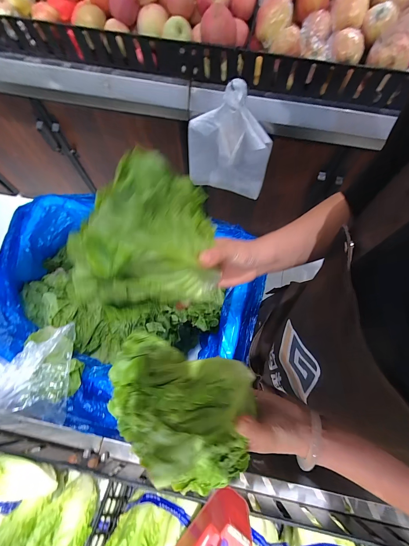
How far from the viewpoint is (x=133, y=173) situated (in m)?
0.236

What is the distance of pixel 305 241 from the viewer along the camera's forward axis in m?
0.382

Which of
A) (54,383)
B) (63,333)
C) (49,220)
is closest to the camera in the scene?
(54,383)

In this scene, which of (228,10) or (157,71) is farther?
(157,71)

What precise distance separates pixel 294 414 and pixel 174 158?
1.039 m

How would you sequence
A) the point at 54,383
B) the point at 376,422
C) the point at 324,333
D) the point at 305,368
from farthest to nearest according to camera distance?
the point at 54,383 → the point at 305,368 → the point at 324,333 → the point at 376,422

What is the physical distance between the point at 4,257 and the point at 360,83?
1.044 meters

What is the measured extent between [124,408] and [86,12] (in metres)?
1.158

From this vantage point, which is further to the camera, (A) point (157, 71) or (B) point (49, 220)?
(A) point (157, 71)

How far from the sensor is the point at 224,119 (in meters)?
0.898

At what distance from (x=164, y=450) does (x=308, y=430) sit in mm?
185

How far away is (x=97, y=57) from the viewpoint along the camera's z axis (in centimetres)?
90.8

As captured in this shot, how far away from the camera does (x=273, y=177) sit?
41.21 inches

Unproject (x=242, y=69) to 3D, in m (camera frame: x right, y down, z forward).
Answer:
(0.116, -0.589, 0.837)

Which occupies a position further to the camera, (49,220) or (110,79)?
(110,79)

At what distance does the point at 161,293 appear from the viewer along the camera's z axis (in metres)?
0.304

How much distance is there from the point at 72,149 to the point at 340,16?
1.094 m

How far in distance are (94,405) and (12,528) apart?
7.71 inches

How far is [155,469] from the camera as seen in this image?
0.216 m

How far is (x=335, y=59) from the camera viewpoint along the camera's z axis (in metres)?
0.748

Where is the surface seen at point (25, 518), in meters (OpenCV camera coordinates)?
(-0.276, 0.382, 0.363)

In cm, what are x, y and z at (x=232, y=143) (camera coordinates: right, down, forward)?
(10.1, -43.5, 94.8)

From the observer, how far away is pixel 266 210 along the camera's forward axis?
3.880ft
